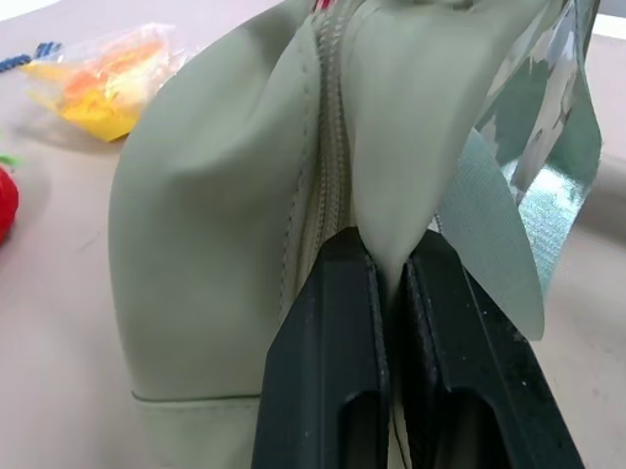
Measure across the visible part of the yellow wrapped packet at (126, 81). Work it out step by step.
Real size ≈ 9.9 cm
Edges: (49, 109), (183, 61)
Size in pixels = √((183 - 49)² + (109 - 61)²) = 142 px
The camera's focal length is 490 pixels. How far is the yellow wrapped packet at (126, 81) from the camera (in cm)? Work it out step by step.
Distance from the camera = focal length × real size / size in pixels = 490 × 9.9 / 142 = 34.2 cm
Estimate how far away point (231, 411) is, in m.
0.114
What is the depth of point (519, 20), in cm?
9.7
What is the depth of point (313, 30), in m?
0.096
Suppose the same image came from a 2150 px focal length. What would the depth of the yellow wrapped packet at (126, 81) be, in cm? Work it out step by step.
Distance from the camera = focal length × real size / size in pixels = 2150 × 9.9 / 142 = 149.9 cm
